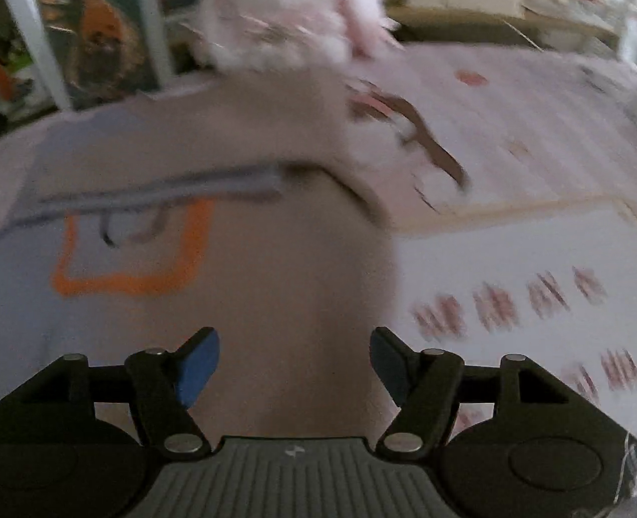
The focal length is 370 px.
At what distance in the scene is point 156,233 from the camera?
0.249 m

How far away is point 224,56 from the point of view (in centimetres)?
37.2

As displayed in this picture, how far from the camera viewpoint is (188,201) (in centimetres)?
26.5

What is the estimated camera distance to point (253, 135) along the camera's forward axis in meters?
0.303

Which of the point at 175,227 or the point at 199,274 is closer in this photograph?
the point at 199,274

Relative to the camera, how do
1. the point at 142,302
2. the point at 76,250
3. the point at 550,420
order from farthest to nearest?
the point at 76,250 → the point at 142,302 → the point at 550,420

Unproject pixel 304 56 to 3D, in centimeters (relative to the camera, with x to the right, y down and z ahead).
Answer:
(-1.3, -22.2, 36.7)

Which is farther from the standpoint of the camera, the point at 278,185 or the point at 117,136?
the point at 117,136

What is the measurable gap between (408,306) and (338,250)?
54mm

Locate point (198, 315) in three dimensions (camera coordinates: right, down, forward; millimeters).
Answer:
(-68, 33, 205)

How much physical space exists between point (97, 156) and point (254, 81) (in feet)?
0.604

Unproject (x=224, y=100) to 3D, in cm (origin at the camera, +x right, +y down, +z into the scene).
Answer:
(-9.7, -16.5, 35.7)

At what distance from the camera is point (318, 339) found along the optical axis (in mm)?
190

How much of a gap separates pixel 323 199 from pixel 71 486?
0.748 ft

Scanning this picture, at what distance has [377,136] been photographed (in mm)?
303

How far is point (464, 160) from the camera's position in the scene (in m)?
0.276

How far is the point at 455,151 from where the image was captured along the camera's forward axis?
28.3 cm

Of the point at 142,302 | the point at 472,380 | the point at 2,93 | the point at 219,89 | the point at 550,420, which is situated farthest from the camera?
the point at 2,93

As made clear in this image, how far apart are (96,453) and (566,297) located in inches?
9.47

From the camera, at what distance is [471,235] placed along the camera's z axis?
231 mm

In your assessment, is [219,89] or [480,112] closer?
[480,112]

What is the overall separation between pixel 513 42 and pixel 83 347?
62.1cm

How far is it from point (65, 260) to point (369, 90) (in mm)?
324
